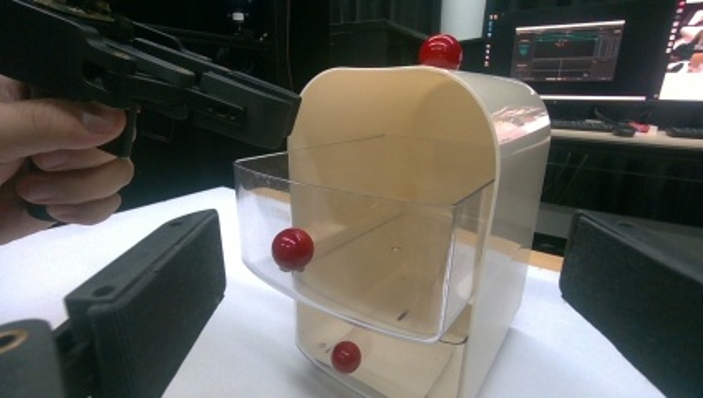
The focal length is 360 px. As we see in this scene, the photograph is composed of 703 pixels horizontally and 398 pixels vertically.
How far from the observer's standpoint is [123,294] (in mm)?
59

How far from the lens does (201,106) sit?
0.161 m

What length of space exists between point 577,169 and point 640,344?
2.017m

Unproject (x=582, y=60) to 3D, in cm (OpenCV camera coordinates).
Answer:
(90.4, -54.2, 140.1)

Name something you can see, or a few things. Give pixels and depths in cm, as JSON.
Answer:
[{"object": "smaller red knob", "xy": [345, 355], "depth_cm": 20.2}]

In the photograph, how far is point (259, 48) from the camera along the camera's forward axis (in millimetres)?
1515

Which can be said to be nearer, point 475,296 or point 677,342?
point 677,342

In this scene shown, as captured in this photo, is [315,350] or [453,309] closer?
[453,309]

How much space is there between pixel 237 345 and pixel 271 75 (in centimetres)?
152.7

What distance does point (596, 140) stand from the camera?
1.082 m

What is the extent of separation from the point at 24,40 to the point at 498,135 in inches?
7.49

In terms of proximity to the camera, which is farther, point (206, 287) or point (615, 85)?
point (615, 85)

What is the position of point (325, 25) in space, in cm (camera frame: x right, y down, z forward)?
(-11.7, -77.0, 159.8)

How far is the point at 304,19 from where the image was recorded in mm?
1624

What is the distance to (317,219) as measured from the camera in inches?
5.89

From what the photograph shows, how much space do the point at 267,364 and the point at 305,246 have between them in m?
0.173

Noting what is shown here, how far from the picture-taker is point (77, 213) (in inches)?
7.80

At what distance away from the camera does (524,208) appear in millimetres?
228
